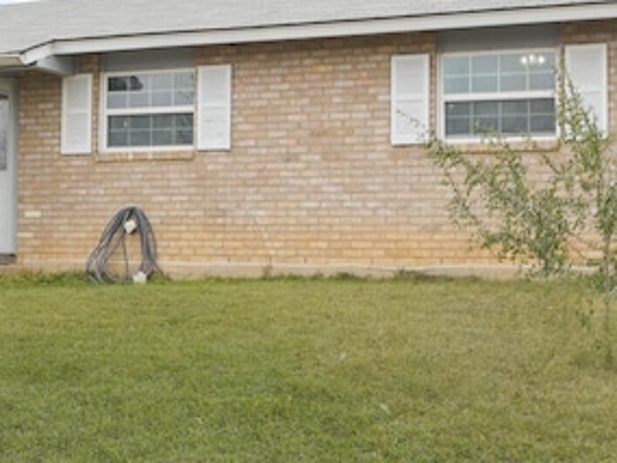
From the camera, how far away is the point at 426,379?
580cm

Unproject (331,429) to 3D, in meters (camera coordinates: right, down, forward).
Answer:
(0.10, 0.96, 4.93)

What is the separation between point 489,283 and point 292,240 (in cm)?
235

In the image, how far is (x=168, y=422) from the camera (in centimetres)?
493

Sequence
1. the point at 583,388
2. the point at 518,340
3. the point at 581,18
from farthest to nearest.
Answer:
the point at 581,18 > the point at 518,340 > the point at 583,388

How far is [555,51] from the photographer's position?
10986mm

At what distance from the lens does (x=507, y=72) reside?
11.1 metres

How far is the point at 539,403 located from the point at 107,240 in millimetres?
7103

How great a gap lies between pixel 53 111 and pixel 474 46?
204 inches

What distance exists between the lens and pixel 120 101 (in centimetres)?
1203

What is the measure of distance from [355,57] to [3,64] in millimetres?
4154

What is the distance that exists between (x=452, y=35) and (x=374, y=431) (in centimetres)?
713

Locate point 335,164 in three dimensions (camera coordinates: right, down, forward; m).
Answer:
(0.30, -0.78, 11.41)

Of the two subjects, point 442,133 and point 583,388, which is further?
point 442,133

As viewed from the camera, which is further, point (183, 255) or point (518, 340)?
point (183, 255)

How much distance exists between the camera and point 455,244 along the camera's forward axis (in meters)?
11.1

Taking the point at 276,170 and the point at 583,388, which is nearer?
the point at 583,388

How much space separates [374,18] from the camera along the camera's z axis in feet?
35.5

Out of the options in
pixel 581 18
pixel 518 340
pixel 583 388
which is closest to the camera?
pixel 583 388

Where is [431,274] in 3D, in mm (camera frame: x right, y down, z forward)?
(1296, 459, 10970)

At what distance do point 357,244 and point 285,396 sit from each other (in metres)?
6.03

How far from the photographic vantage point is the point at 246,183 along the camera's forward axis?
11633 millimetres

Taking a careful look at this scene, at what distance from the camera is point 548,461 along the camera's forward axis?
15.0 ft
